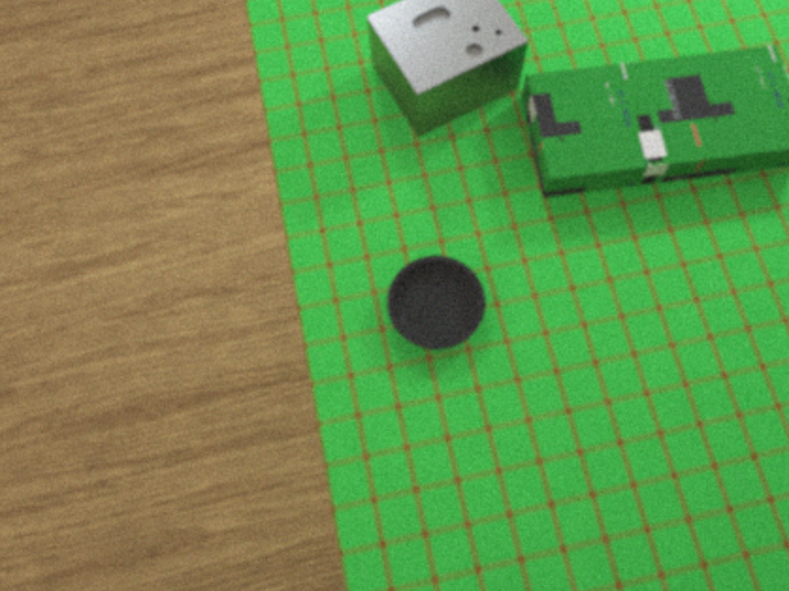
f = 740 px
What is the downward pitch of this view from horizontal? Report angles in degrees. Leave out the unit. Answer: 72
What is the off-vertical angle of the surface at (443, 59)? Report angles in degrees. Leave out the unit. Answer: 90
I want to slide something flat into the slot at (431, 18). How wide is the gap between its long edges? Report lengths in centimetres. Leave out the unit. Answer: 1.6
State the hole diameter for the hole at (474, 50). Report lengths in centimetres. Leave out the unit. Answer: 1.3
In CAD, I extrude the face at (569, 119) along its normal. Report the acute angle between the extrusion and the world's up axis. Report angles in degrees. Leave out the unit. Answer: 0
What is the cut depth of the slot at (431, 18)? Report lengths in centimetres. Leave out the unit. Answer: 0.5
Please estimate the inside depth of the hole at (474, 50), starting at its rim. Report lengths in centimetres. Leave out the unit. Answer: 0.5
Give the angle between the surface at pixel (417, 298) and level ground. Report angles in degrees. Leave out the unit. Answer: 0
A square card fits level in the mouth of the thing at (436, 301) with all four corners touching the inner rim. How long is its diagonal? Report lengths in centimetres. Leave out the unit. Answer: 6.6
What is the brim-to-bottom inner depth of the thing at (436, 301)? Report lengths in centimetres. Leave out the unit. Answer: 1.0
